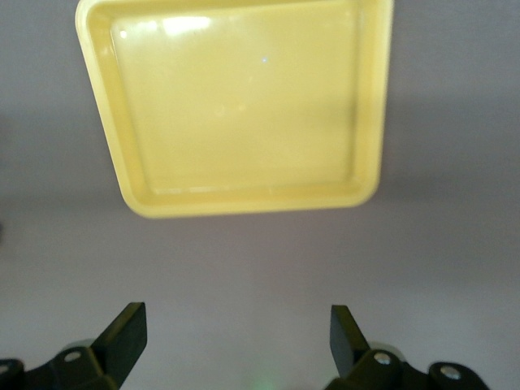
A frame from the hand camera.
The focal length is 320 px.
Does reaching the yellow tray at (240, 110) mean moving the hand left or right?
Left
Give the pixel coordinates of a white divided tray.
Not found
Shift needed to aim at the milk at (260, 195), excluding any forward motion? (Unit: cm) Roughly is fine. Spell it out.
No milk in this image
